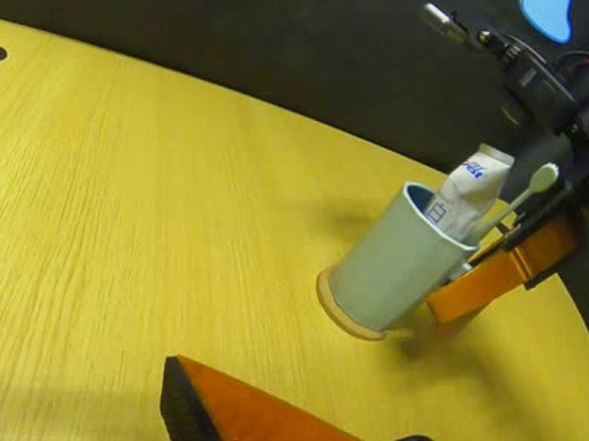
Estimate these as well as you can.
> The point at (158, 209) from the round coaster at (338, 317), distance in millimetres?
Approx. 162 millimeters
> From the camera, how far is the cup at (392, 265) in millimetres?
Approx. 317 millimeters
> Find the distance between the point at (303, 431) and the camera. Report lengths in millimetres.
Approx. 116 millimeters
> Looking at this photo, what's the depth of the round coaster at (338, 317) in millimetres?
Approx. 341 millimeters
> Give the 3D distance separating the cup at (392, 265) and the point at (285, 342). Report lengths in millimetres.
Approx. 90 millimeters
